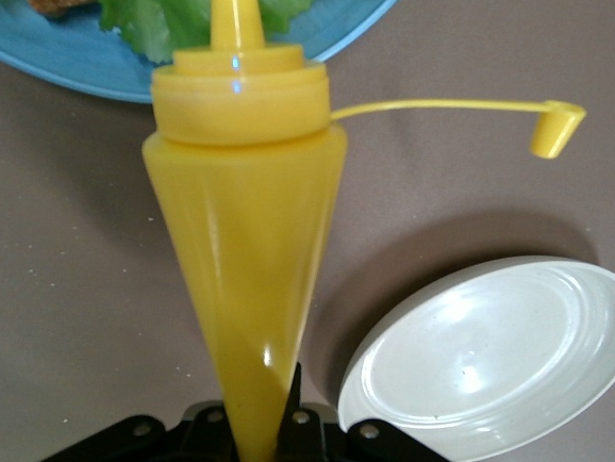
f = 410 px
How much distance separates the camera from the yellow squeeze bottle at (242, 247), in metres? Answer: I'd say 0.100m.
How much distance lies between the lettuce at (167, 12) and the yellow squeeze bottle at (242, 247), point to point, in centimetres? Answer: It's about 7.4cm.
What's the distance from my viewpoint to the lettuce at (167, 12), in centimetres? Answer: About 11.8cm.
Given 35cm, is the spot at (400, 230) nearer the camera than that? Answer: yes
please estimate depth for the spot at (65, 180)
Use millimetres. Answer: About 178mm.
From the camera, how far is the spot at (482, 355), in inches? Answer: Roughly 11.2in.
